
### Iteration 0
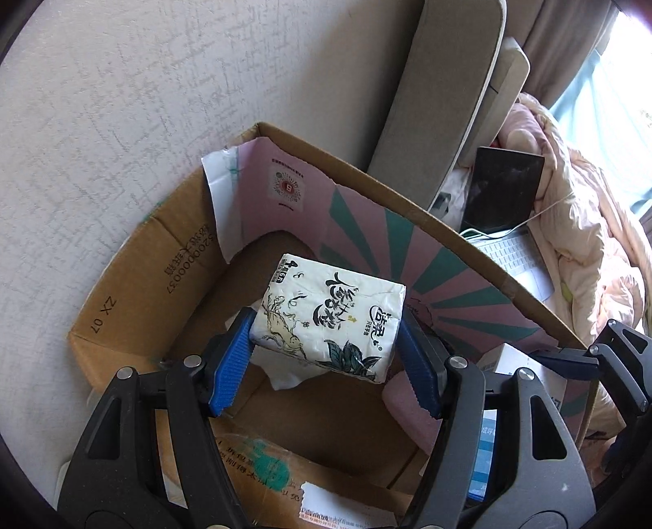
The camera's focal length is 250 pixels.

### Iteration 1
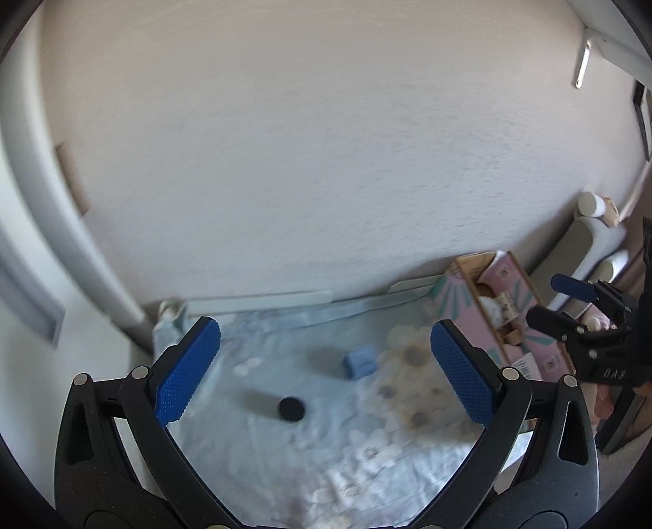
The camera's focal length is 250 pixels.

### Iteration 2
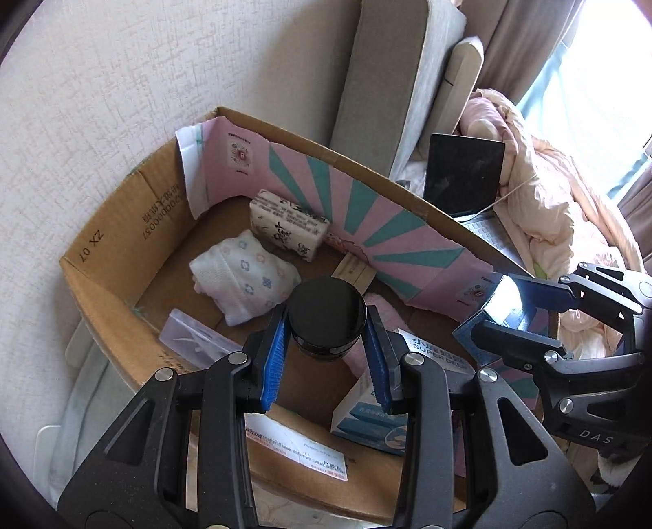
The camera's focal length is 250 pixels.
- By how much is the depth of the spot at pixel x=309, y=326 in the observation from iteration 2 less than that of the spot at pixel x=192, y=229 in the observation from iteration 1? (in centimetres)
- 15.3 centimetres
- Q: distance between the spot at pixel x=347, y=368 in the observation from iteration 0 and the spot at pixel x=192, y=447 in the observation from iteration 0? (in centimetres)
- ~6.7 centimetres
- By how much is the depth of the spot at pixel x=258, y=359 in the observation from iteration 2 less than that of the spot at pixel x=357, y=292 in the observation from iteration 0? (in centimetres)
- 2.6 centimetres
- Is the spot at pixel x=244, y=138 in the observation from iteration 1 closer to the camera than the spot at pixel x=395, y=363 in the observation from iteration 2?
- no
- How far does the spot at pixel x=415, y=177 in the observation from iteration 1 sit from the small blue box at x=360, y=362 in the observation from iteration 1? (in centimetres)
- ~27.8 centimetres
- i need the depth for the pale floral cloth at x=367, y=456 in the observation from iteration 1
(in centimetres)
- ~26.3 centimetres
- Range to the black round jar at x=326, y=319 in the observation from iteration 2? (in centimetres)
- ~11.1 centimetres
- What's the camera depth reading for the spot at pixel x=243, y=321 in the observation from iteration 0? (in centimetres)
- ~10.0 centimetres
